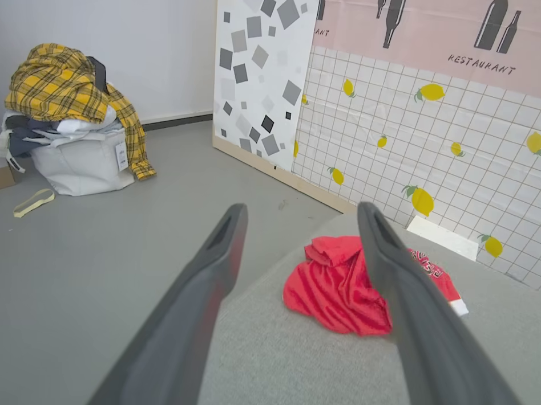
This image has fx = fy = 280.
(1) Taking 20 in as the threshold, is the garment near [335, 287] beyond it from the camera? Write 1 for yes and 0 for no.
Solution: 0
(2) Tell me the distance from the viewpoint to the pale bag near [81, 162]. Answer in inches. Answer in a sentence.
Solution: The distance from the camera to the pale bag near [81, 162] is 41 in.
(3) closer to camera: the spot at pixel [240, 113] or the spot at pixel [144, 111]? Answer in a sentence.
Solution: Comparing the spot at pixel [240, 113] with the spot at pixel [144, 111], the nearer to the camera is the spot at pixel [240, 113].
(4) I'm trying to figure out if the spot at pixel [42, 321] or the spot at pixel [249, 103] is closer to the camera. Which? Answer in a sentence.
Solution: Of the spot at pixel [42, 321] and the spot at pixel [249, 103], the camera is closer to the spot at pixel [42, 321].
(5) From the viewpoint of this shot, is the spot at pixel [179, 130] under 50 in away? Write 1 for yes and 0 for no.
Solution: 0
